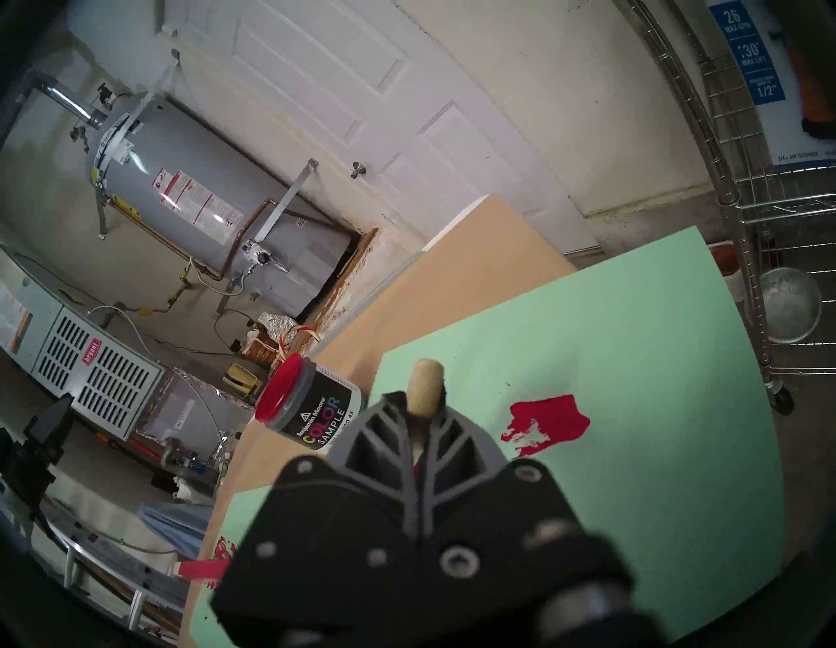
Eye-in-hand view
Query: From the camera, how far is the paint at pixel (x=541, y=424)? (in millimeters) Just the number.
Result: 153
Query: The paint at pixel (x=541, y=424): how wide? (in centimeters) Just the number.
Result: 2.4
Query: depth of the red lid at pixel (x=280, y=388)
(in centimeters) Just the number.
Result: 27.0
